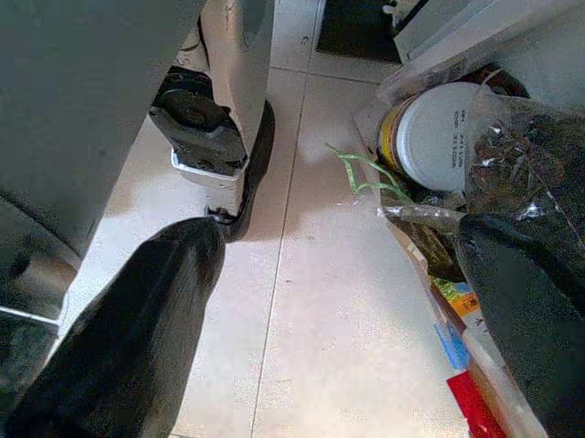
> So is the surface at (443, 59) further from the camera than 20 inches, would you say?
no
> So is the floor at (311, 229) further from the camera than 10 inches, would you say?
yes
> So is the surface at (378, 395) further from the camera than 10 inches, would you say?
yes
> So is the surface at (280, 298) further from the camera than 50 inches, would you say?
no
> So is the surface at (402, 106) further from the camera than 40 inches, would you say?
no
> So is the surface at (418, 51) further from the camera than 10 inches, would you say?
yes
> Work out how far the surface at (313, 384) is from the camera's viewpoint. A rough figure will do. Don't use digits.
twenty-three inches
